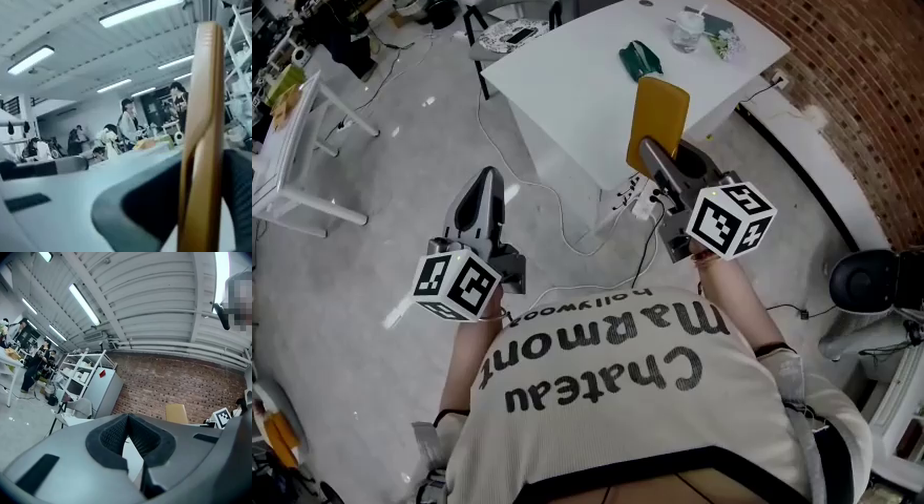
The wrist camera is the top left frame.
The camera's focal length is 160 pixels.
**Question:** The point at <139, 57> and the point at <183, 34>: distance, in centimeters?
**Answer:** 135.0cm

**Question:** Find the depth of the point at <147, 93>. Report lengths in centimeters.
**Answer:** 503.7cm

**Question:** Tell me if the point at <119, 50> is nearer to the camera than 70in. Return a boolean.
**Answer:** False

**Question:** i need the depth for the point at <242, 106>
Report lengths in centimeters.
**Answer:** 260.7cm

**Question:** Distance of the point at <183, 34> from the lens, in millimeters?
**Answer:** 3431mm

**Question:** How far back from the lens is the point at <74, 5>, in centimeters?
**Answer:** 212.7cm

